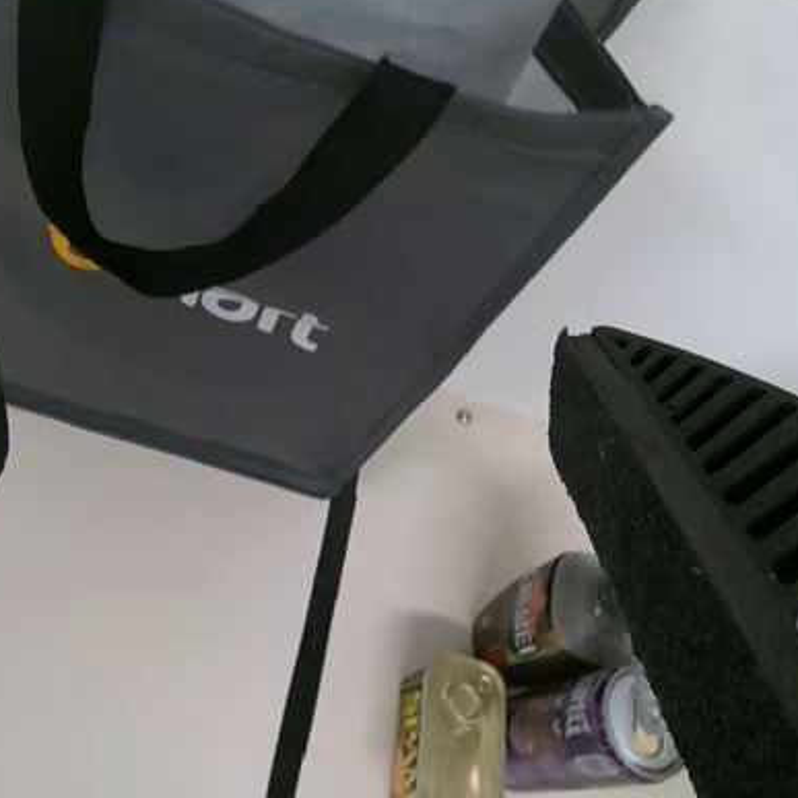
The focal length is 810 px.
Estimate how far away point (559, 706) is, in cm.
45.7
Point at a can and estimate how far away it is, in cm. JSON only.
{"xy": [450, 704], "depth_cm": 50.2}
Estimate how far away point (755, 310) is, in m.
0.54
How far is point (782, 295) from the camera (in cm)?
52.1
